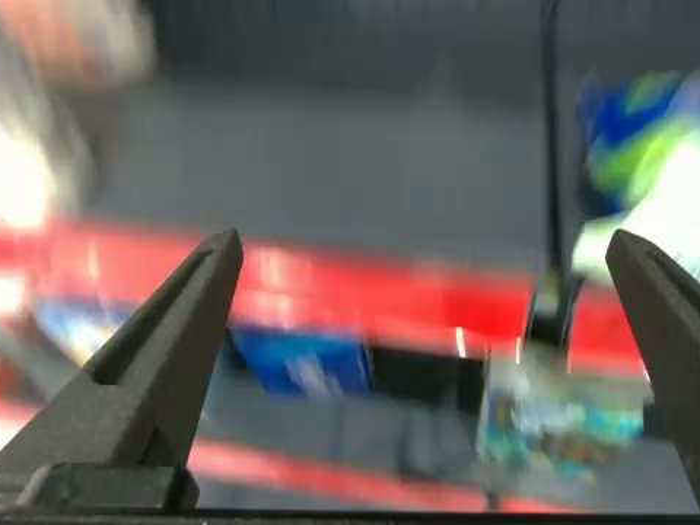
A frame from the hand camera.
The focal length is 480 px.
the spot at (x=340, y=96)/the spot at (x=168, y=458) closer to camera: The spot at (x=168, y=458).
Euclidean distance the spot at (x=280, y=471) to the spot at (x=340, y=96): 49.3 centimeters.
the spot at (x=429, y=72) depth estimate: 35.8 centimeters.
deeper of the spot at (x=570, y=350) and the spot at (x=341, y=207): The spot at (x=341, y=207).
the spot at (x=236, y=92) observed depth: 37.2 centimeters.
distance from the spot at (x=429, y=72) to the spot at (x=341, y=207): 14.5 centimeters.
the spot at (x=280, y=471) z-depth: 63.3 centimeters.
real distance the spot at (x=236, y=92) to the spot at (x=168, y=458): 33.6 centimeters.
